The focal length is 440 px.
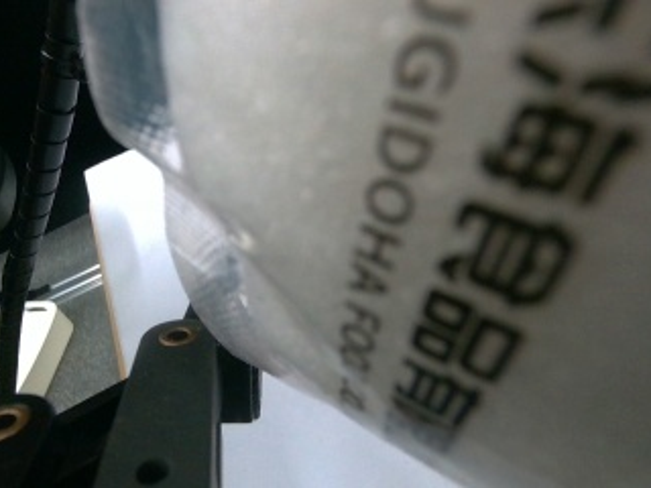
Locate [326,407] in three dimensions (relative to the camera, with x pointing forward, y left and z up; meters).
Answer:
(0.206, 0.000, -0.076)

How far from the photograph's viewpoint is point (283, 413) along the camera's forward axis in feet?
0.678

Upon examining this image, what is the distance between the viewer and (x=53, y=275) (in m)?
1.278

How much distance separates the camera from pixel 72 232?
1394mm

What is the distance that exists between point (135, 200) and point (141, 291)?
0.294 ft

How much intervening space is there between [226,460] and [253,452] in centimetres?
1.3

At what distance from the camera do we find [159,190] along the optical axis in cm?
32.9

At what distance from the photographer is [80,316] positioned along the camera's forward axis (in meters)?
1.159

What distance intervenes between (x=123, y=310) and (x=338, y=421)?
149mm

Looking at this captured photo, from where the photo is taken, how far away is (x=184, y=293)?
0.263m

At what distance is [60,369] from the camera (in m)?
1.058

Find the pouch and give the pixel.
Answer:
[468, 204]

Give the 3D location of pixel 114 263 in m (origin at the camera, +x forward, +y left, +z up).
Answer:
(0.289, 0.143, -0.013)

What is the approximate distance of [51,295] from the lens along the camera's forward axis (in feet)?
3.977
